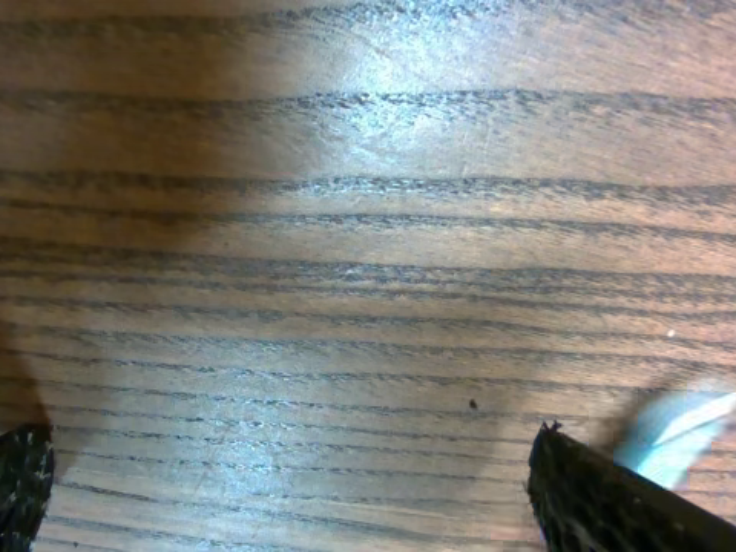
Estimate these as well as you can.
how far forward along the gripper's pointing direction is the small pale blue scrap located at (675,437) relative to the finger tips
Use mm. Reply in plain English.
The forward distance from the fingertips along the gripper's pointing direction to the small pale blue scrap located at (675,437) is 16 mm.
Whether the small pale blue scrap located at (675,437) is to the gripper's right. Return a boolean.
True
